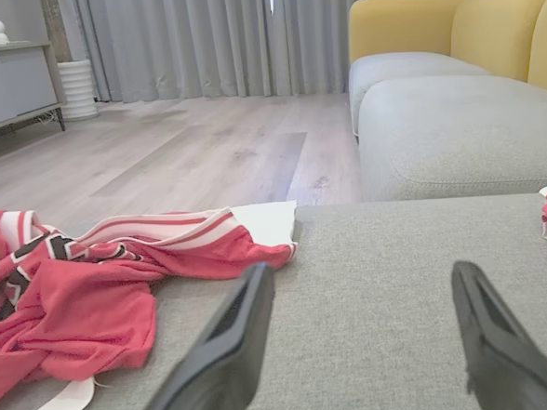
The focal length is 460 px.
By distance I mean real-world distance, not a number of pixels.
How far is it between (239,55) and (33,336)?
3688 mm

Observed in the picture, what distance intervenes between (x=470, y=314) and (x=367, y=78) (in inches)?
76.39

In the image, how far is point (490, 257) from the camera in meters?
0.317

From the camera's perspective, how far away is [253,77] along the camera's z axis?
3.789m

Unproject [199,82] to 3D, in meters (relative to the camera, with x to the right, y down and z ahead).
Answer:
(-0.562, -0.970, 3.858)

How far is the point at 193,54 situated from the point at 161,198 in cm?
240.6

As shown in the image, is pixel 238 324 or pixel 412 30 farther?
pixel 412 30

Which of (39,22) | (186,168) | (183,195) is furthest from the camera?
(39,22)

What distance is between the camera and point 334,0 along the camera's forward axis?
11.474ft

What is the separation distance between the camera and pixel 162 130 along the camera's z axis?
2808 mm

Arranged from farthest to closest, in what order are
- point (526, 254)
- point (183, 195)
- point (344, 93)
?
1. point (344, 93)
2. point (183, 195)
3. point (526, 254)

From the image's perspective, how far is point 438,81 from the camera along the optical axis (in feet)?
4.437

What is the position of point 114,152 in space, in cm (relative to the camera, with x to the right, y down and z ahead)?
(-75.4, -25.3, 241.1)

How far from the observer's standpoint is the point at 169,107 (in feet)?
11.678

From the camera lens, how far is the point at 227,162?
2057mm

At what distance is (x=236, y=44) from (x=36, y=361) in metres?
3.694

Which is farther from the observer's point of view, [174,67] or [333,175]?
[174,67]

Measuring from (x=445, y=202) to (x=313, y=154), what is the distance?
1628 mm

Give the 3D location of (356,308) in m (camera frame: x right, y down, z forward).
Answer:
(0.053, 0.067, 0.286)

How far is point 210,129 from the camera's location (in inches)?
106.95

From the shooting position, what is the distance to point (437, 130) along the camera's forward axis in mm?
805

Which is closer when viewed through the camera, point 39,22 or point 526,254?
point 526,254

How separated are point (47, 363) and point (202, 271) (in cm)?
11.4
